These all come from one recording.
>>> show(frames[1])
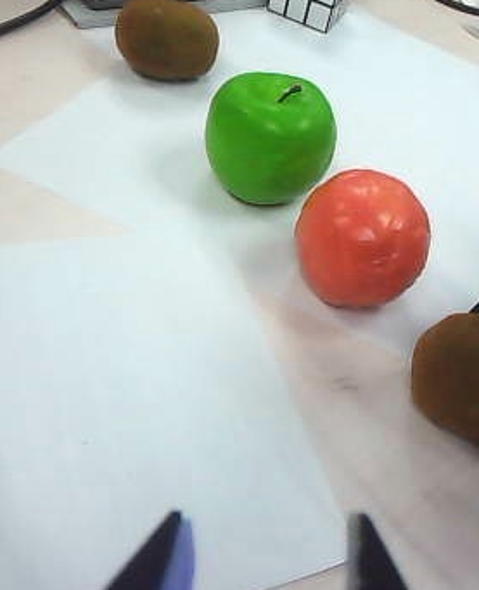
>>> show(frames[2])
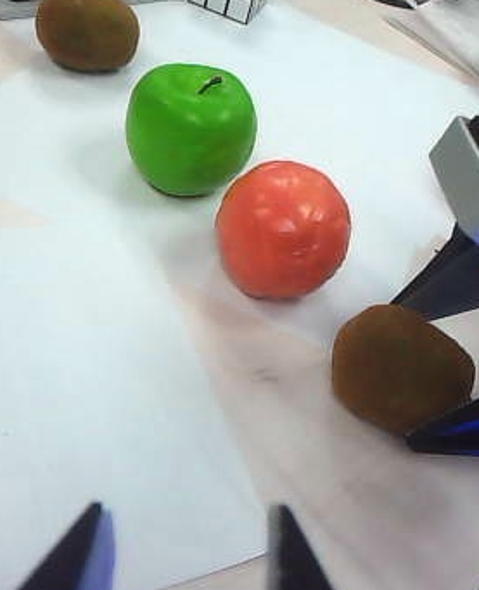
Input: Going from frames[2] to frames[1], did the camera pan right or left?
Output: Left
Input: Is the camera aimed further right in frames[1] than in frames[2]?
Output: No
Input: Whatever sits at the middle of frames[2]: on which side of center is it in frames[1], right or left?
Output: Right
